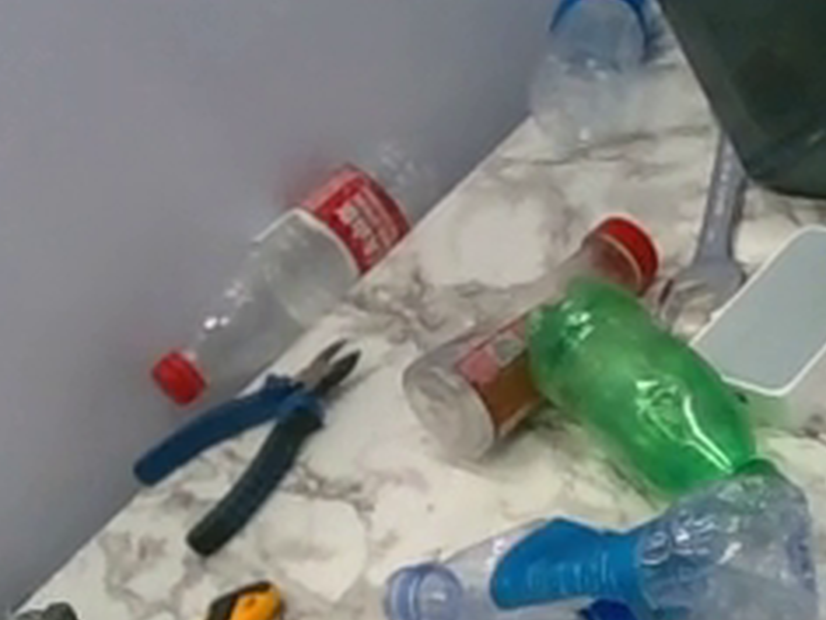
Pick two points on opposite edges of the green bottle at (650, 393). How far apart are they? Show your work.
Real size: about 5.4 cm
Endpoints: (604, 446), (687, 352)
Apparent size = sqrt((687 - 604)^2 + (446 - 352)^2) = 125 px
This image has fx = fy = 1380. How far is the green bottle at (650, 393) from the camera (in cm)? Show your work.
Distance from the camera = focal length * real size / apparent size = 1380 * 5.4 / 125 = 59.6 cm
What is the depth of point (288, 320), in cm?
86.4
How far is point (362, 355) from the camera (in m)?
0.812
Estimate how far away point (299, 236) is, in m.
0.861
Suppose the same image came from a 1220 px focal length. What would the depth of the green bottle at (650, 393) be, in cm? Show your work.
Distance from the camera = focal length * real size / apparent size = 1220 * 5.4 / 125 = 52.7 cm
